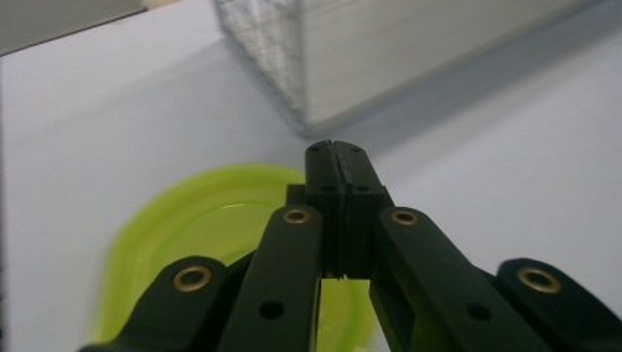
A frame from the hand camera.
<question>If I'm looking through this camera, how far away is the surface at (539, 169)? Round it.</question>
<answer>0.22 metres</answer>
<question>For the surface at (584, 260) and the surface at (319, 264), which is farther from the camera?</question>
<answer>the surface at (584, 260)</answer>
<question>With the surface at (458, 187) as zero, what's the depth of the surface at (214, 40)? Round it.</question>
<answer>0.09 metres</answer>
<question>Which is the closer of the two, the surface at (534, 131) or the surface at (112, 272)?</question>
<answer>the surface at (112, 272)</answer>
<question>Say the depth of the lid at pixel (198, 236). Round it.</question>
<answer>0.20 metres</answer>
